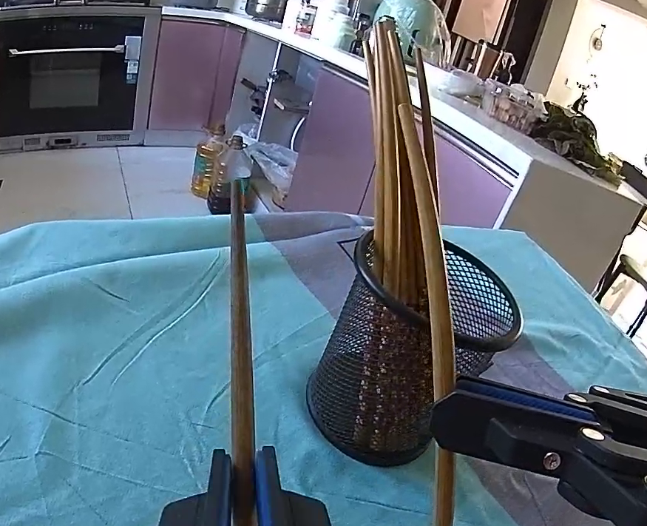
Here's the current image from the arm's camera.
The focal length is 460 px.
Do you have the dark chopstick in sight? yes
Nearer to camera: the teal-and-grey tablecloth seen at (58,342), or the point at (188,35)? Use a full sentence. Between the teal-and-grey tablecloth seen at (58,342) and the point at (188,35), the one that comes first in depth is the teal-and-grey tablecloth seen at (58,342).
